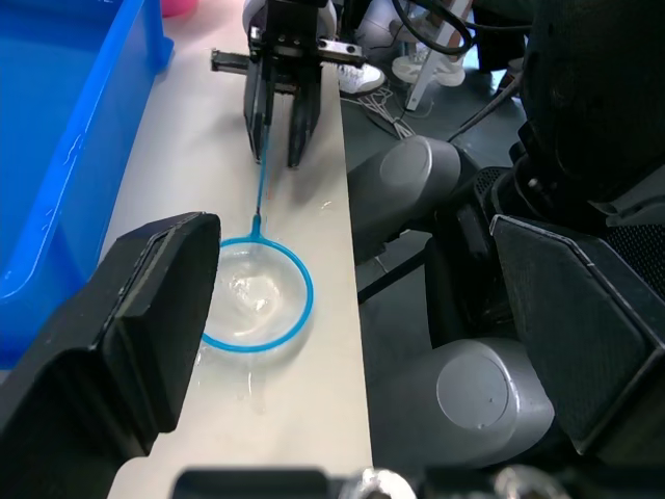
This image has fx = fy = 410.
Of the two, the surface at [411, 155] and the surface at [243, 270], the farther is the surface at [411, 155].
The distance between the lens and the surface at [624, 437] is 0.06 m.
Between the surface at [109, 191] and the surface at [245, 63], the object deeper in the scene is the surface at [245, 63].
